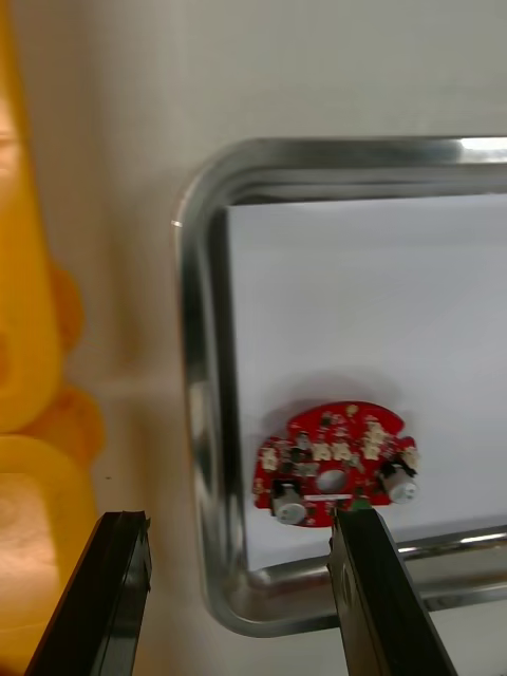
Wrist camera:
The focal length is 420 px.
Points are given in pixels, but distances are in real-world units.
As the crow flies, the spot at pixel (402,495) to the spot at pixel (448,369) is 7 centimetres.
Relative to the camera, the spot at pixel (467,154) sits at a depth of 18 centimetres.
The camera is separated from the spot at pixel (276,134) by 19 centimetres.
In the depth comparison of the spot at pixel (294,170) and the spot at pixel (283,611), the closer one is the spot at pixel (294,170).
